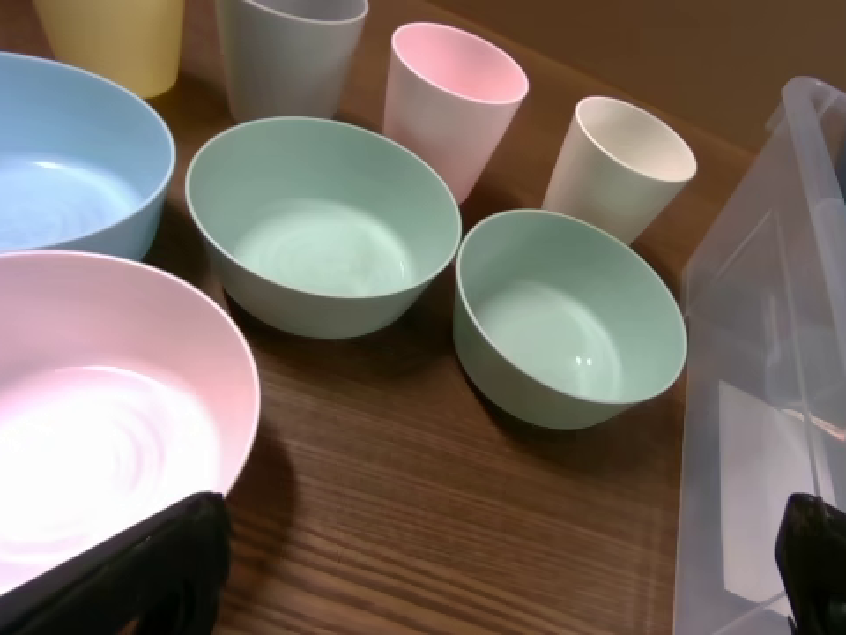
Question: To centre the blue bowl located at (x=57, y=143) by trimming the frame, which side should I trim, left or right?
Answer: right

Question: To move the blue bowl located at (x=57, y=143) farther from the frame's centre, would a left or right pan of the camera help?
Answer: right

